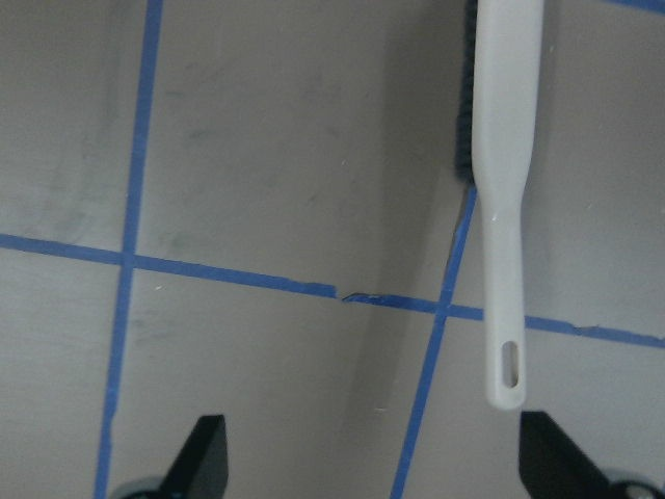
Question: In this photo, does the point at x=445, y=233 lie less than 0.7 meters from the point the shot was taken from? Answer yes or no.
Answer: Yes

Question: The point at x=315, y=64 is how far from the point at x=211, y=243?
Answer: Around 0.144 meters, point to point.

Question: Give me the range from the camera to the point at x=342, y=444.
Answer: It's roughly 0.390 meters from the lens.

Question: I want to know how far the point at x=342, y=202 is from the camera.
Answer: Looks like 0.348 meters.

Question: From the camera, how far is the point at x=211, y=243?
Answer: The point at x=211, y=243 sits about 0.349 meters away.

